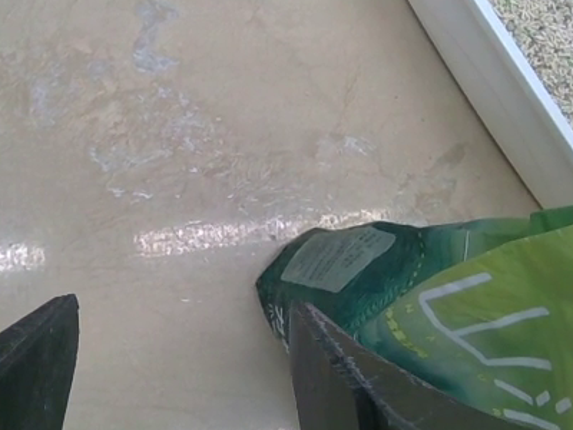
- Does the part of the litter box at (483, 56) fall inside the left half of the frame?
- no
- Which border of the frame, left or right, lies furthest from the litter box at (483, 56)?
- left
